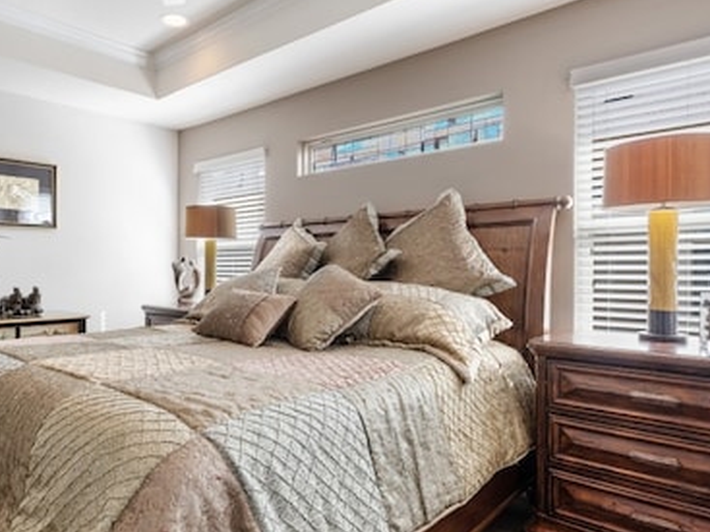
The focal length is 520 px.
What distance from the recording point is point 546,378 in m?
2.26

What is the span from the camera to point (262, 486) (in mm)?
1132

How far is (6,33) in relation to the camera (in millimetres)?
3019

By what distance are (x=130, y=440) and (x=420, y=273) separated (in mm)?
1983

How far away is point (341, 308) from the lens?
230 centimetres

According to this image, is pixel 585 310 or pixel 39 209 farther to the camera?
pixel 39 209

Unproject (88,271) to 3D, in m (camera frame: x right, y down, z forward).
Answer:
(-2.27, 0.05, 4.13)

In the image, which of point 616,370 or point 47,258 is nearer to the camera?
point 616,370

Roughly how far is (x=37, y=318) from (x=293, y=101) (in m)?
2.46

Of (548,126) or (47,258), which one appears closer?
(548,126)

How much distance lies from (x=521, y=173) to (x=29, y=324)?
3234mm

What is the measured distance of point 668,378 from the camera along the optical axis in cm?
201

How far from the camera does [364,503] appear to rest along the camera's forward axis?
1.40m

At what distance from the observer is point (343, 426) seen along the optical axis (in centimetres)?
141

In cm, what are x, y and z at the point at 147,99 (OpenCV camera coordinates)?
(-162, -130, 387)

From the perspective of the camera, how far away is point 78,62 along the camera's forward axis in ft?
11.1

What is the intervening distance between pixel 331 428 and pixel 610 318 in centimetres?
192

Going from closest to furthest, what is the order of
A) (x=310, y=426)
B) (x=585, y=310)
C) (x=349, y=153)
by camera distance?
(x=310, y=426)
(x=585, y=310)
(x=349, y=153)

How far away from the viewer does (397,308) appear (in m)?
2.30

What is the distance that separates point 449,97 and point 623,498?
2222mm

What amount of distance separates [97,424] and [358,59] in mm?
2861

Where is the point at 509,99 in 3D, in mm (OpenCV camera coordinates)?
(815, -910, 3020)

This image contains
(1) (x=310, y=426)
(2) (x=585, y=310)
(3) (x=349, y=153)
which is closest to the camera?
(1) (x=310, y=426)
